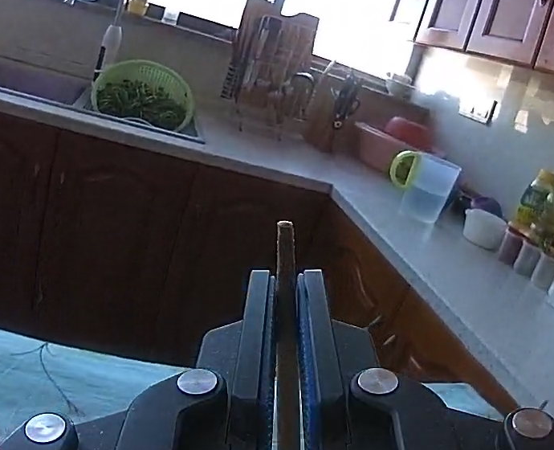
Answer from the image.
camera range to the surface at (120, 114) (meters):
1.37
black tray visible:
no
